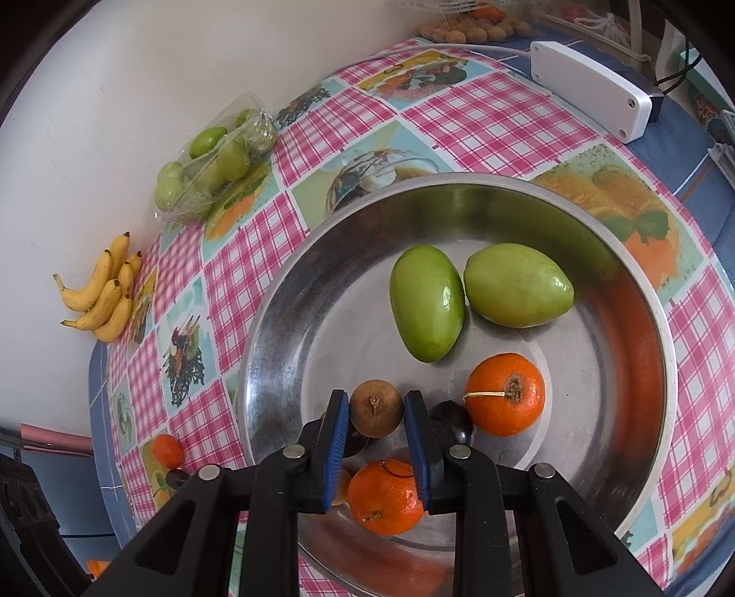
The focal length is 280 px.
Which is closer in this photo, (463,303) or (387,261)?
(463,303)

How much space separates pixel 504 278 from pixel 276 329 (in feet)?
0.430

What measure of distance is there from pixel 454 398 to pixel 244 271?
0.199m

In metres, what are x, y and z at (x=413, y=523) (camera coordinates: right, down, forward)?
(0.019, 0.095, 0.109)

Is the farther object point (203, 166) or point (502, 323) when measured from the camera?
point (203, 166)

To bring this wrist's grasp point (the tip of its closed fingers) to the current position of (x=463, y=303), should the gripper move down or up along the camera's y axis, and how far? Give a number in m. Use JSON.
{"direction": "up", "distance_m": 0.046}

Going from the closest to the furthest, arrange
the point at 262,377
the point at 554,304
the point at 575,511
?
the point at 575,511, the point at 554,304, the point at 262,377

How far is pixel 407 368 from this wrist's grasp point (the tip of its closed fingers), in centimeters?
3.3

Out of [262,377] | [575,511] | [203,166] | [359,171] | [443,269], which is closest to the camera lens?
[575,511]

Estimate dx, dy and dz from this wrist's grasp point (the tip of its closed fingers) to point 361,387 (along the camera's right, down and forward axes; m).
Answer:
(-0.006, -0.006, 0.002)

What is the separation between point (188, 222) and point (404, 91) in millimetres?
288

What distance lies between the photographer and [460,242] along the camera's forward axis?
15.4 centimetres

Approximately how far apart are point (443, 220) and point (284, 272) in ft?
0.325

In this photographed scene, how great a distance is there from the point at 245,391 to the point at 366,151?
0.670 ft

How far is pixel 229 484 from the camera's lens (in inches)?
2.59

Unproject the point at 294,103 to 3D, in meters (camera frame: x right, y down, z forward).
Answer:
(-0.108, -0.304, 0.290)

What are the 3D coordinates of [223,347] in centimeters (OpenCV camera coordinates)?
(-13.0, 2.1, 22.1)

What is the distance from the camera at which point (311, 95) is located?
0.277m

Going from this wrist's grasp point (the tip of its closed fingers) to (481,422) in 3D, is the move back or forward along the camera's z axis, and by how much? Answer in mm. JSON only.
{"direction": "back", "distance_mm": 19}

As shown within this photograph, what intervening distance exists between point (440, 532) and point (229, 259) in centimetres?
27.8

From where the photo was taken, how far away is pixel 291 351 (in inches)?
6.86

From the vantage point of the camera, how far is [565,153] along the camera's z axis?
0.453 ft

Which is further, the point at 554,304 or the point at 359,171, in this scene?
the point at 359,171

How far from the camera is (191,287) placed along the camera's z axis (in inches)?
10.41

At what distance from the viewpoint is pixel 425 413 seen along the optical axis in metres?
0.100

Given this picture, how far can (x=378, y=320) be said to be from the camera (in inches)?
6.57

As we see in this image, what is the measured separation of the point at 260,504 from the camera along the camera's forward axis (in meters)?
0.054
